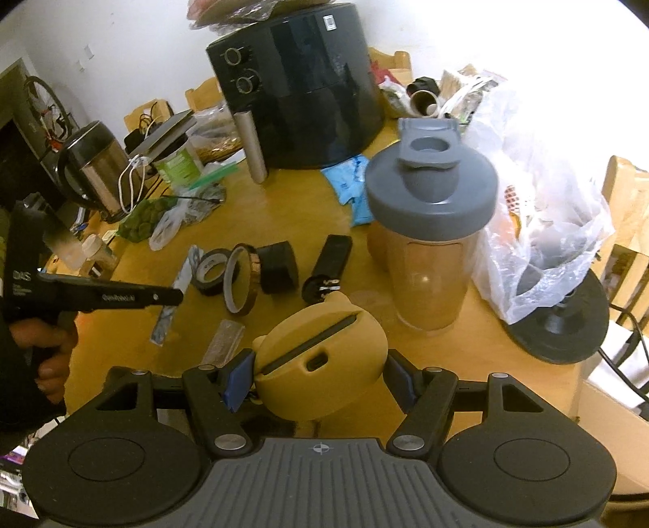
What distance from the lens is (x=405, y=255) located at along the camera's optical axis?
20.5 cm

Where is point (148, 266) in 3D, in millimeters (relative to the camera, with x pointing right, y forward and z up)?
(-313, 490, 30)

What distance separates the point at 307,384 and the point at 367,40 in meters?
0.748

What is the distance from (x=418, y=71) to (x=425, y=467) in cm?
74.4

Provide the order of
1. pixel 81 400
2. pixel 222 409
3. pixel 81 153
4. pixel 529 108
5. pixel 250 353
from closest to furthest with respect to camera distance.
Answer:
pixel 222 409 → pixel 250 353 → pixel 529 108 → pixel 81 400 → pixel 81 153

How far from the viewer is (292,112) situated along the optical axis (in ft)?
1.428

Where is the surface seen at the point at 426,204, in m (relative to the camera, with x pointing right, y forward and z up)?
(0.059, 0.158, 0.044)

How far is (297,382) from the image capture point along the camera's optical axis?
0.116m

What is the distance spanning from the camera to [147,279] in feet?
1.531

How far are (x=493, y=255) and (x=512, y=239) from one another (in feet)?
0.086

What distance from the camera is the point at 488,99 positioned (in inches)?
9.25

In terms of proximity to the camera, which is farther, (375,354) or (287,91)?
(287,91)

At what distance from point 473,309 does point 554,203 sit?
16.8cm

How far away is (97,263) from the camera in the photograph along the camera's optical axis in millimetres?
482

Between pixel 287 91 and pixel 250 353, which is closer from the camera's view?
pixel 250 353

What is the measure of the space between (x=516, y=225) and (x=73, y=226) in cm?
111.4

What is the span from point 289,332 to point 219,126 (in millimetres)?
747

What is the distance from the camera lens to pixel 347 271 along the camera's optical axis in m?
0.368

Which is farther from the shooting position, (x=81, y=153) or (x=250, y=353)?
(x=81, y=153)

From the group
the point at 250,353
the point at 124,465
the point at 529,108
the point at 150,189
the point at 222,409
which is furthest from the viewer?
the point at 150,189

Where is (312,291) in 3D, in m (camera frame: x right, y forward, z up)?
(-0.010, 0.340, -0.010)

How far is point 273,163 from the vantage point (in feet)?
1.787

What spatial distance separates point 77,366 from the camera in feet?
1.285
